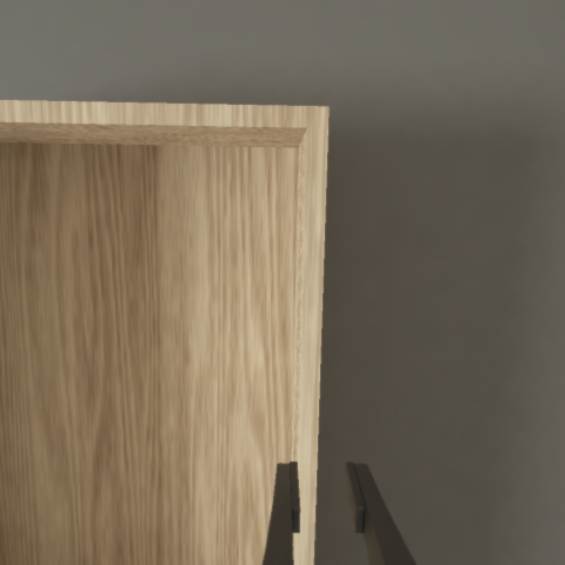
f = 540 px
### How far laterally do the gripper fingers have to travel to be aligned with the bin at pixel (58, 325)?
3.9 inches left, more or less.

### How far laterally do the gripper fingers have to travel to be aligned with point (143, 499)?
2.7 inches left, more or less.

### The bin at pixel (58, 325) — how far ahead of the fingertips along the approach axis?
3.9 inches.

### how far do I still have to push forward to be even with point (143, 499)
Something like 3.9 inches.

